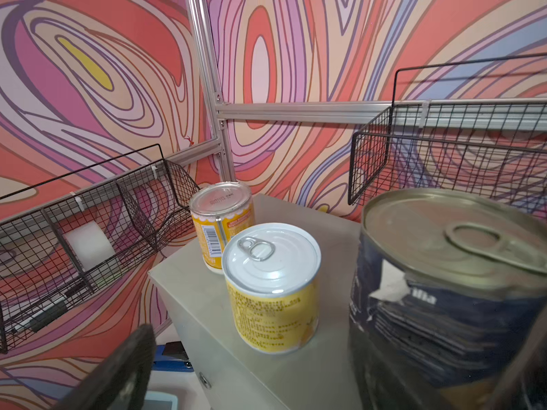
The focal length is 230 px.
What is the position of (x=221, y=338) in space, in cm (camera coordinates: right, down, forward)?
(-4.4, 10.5, 18.9)

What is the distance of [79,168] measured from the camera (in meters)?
0.39

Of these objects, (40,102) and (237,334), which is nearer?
(237,334)

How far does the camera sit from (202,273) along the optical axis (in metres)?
0.25

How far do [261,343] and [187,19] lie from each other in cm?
64.8

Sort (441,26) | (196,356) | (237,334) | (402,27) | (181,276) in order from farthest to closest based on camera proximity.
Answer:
1. (402,27)
2. (441,26)
3. (196,356)
4. (181,276)
5. (237,334)

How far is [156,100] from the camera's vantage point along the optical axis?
0.51 metres

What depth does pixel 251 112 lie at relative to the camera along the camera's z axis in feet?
1.78

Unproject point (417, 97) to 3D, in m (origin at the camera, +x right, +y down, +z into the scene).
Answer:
(0.222, -0.158, 0.384)

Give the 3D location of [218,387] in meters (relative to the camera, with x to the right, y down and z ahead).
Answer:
(-0.070, 0.213, 0.281)

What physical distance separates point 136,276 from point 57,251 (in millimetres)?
194

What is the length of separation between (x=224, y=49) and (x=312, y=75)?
0.802ft

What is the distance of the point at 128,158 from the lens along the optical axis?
484mm

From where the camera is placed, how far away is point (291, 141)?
21.79 inches

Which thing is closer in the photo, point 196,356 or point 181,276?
point 181,276

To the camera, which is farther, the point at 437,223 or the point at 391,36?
the point at 391,36

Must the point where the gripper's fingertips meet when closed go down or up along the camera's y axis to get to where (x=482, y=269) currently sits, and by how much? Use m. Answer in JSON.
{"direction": "up", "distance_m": 0.028}

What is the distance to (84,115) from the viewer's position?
1.334 feet

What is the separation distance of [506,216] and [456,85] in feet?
1.04

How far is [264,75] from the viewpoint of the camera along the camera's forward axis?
52.0 cm

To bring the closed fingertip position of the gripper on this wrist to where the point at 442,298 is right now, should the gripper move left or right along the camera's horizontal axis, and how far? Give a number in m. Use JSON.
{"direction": "right", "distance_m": 0.074}

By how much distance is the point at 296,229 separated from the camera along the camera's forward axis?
0.658ft

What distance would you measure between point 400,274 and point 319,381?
4.17 inches

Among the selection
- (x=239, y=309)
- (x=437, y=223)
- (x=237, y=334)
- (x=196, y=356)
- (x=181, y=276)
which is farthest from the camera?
(x=196, y=356)

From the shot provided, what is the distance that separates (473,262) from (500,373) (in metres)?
0.05

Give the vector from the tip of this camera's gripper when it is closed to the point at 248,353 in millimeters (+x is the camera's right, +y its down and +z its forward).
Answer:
(-10, 58, 84)

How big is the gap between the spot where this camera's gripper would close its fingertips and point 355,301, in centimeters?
7.4
